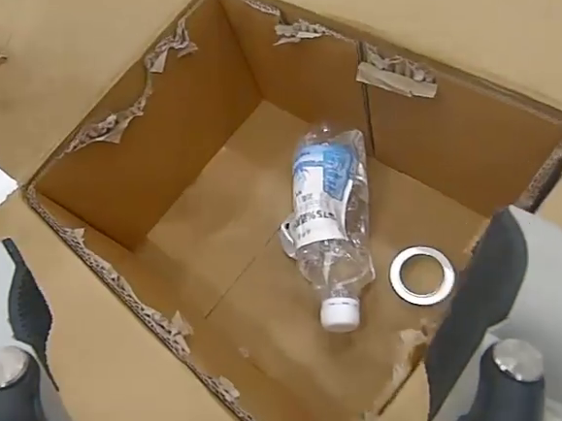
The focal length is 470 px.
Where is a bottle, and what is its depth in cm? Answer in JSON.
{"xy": [330, 162], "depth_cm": 39.5}
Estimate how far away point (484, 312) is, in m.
0.084
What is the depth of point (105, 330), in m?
0.281
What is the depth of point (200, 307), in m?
0.440
